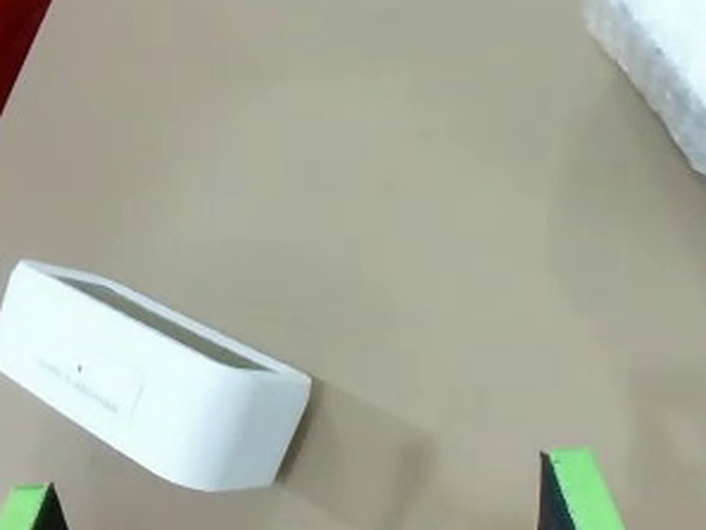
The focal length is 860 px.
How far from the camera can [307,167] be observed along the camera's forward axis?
1.264 ft

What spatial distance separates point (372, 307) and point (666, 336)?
0.121m

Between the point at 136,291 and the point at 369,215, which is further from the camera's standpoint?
the point at 136,291

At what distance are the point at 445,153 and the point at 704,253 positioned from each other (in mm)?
114

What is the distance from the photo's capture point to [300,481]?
357mm

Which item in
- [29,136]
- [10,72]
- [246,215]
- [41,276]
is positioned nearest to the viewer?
[41,276]

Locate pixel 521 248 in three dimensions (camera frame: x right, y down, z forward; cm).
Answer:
(6.6, -0.6, 33.6)

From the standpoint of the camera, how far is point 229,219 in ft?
1.306

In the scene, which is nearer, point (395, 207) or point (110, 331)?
point (110, 331)

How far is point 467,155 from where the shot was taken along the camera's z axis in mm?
353

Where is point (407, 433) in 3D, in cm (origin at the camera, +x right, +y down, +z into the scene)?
(2.2, 6.7, 34.0)

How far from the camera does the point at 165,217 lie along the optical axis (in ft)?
1.362

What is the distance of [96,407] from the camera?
320 mm

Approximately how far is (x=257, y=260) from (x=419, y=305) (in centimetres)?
8.1

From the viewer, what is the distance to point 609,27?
28.1 cm

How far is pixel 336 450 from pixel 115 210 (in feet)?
0.570

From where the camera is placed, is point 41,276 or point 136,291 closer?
point 41,276

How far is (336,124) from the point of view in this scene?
383 millimetres

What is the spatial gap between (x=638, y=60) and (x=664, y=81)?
0.016m

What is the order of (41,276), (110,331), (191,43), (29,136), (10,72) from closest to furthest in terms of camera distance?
1. (110,331)
2. (41,276)
3. (191,43)
4. (29,136)
5. (10,72)

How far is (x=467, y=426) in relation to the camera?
0.331 meters

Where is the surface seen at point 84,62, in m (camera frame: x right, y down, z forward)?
(-0.151, -0.115, 0.464)

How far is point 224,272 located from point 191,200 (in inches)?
1.67
